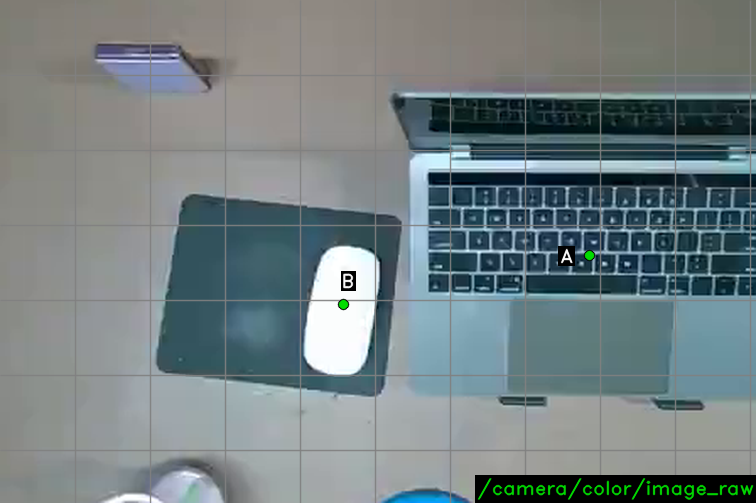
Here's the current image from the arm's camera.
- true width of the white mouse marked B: 0.056 m
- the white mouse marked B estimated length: 0.111 m
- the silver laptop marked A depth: 0.537 m
